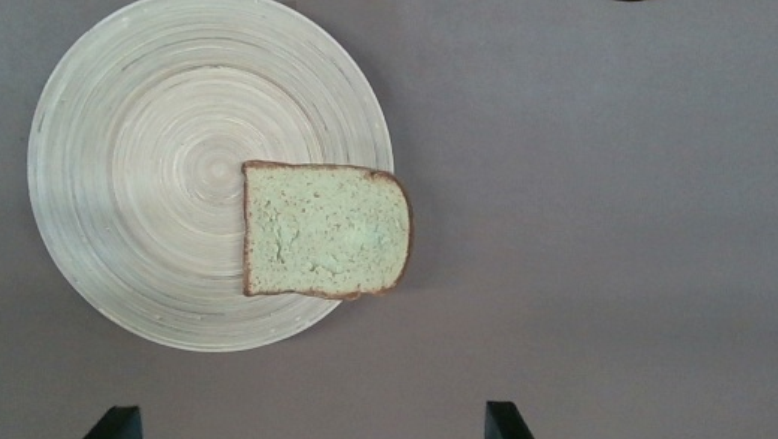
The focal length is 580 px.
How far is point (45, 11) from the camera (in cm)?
49.4
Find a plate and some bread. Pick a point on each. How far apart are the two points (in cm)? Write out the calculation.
Plate: at (193, 83), depth ≈ 49.2 cm
Bread: at (326, 225), depth ≈ 47.6 cm
Gap in the image plane ≈ 16.5 cm
Depth gap = 49.2 − 47.6 = 1.6 cm
Straight-line distance = √(gap in the image plane² + depth gap²) = √(16.5² + 1.6²) = 16.6 cm
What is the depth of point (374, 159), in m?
0.49
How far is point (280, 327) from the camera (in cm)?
49.7
